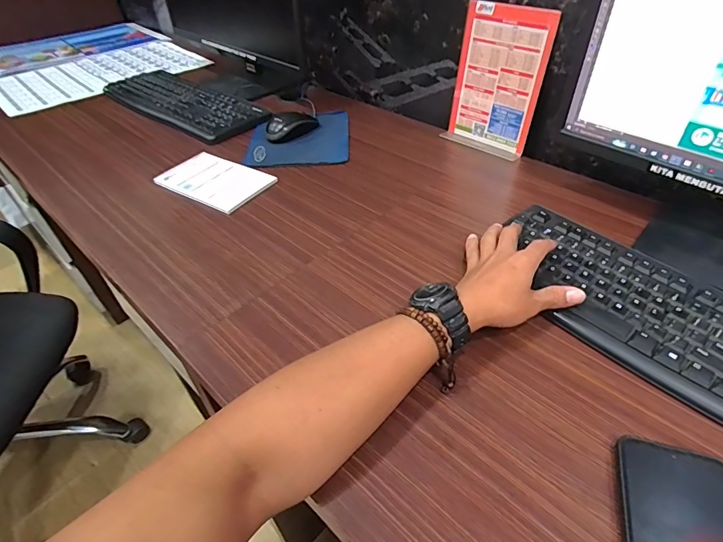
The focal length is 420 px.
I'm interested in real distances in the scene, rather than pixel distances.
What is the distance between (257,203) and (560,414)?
0.481 m

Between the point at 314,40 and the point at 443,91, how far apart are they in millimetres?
382

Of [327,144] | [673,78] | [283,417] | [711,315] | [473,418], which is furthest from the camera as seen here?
[327,144]

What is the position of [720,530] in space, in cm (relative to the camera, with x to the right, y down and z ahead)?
(24.6, 17.8, 28.0)

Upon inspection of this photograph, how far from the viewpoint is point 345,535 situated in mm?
305

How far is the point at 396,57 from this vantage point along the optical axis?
820 millimetres

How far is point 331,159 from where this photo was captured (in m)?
0.709

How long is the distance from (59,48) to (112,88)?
414 mm

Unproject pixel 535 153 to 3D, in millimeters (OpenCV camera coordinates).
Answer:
(297, -201, 702)

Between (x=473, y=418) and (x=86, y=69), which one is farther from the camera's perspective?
(x=86, y=69)

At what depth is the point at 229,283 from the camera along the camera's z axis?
502mm

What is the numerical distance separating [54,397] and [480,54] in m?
1.448

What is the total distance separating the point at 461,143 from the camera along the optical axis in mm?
764

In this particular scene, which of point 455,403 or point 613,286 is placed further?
point 613,286

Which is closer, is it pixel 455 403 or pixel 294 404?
pixel 294 404

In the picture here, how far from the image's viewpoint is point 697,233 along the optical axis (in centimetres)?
51.0

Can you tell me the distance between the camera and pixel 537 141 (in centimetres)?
69.4

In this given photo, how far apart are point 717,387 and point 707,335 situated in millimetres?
59

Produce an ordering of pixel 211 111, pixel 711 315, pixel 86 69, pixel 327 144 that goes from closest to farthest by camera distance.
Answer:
pixel 711 315, pixel 327 144, pixel 211 111, pixel 86 69

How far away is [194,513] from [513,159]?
0.669 meters

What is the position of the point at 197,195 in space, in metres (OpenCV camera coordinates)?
(-0.251, -0.116, 0.654)

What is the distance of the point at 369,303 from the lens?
47.8 cm

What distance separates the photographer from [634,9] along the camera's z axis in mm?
445
